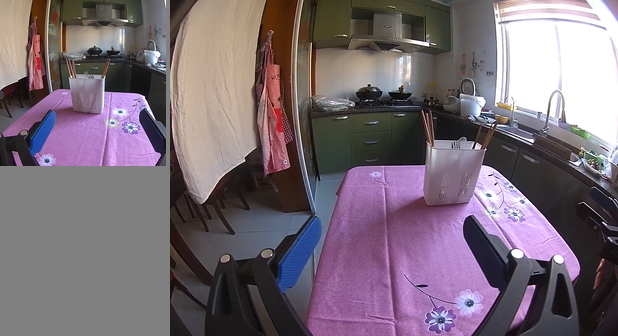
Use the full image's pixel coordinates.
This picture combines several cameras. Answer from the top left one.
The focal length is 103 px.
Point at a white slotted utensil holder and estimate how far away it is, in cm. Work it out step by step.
Location: (88, 93)
Edges: (70, 92), (104, 93)
Size in the image = √((104 − 70)² + (93 − 92)²) = 34 px
Actual size ≈ 14.1 cm
Distance = focal length × actual size / size in the image = 103 × 14.1 / 34 = 42.7 cm
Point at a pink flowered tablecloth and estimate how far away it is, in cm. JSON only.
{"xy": [90, 139], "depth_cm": 29.2}
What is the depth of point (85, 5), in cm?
185.1
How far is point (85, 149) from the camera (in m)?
0.254
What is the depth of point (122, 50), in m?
2.389
